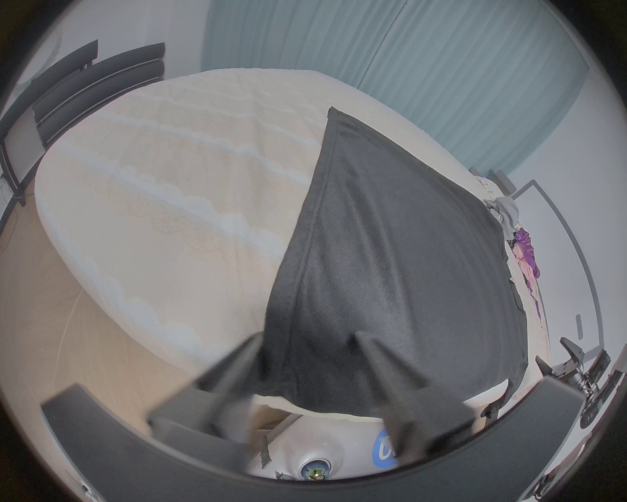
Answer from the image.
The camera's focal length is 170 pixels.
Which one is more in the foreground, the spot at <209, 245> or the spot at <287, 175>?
the spot at <209, 245>

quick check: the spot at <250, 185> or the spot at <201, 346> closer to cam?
the spot at <201, 346>

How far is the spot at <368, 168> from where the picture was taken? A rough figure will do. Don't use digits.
one hundred ninety-one millimetres

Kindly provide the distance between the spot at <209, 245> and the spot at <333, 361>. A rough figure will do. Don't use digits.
one hundred two millimetres

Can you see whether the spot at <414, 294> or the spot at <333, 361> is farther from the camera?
the spot at <414, 294>

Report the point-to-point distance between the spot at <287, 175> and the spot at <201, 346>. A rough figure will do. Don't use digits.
one hundred forty-seven millimetres

